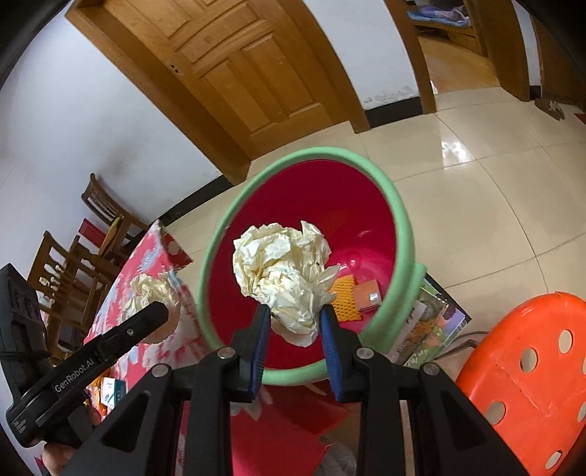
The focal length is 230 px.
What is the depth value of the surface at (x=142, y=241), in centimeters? 42.5
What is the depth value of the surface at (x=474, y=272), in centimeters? 52.8
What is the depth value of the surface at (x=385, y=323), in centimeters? 14.4
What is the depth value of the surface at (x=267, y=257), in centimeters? 12.6
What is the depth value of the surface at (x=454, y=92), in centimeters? 91.1
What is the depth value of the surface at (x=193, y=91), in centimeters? 105.2
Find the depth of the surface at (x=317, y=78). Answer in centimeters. 101.2
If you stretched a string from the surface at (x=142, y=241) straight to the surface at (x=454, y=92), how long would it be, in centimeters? 183.3
